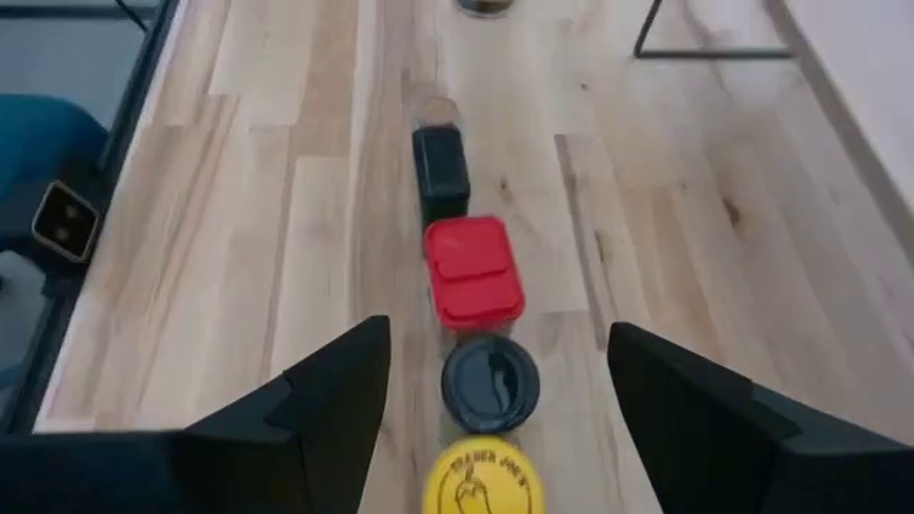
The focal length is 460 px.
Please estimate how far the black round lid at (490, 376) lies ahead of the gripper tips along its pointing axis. 7.8 centimeters in the pointing direction.
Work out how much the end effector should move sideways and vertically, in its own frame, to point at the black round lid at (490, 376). It's 0.3 centimeters to the right and 6.5 centimeters down.
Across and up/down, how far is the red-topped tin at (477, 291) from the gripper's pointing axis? The sideways and vertical offset from the gripper's axis to the red-topped tin at (477, 291) is 0.1 centimeters to the left and 4.8 centimeters down.
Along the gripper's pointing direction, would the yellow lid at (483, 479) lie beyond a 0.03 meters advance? Yes.
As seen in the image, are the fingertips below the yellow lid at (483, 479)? No.
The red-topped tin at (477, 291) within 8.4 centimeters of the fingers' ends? No.
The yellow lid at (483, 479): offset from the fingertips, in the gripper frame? Using the gripper's own axes, the move from the fingertips to the yellow lid at (483, 479) is 0.1 centimeters to the left, 9.0 centimeters down and 4.5 centimeters forward.
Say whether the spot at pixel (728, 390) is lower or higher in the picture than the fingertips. The spot at pixel (728, 390) is lower in the picture.
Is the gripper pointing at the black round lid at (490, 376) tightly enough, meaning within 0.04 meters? No.
